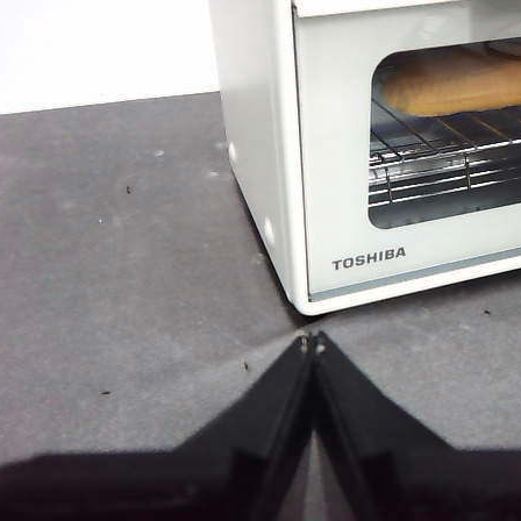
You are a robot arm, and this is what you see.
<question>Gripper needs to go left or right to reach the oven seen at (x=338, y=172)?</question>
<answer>Right</answer>
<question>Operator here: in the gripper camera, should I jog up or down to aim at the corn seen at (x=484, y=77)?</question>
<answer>Up</answer>
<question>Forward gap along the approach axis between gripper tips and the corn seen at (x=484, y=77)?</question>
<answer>Around 24.4 cm</answer>
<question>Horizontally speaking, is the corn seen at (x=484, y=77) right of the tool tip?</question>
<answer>Yes</answer>
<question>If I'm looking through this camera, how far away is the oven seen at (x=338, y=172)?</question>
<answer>Around 24.0 cm</answer>
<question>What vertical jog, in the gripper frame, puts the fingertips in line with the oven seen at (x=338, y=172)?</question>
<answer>1.7 cm up</answer>
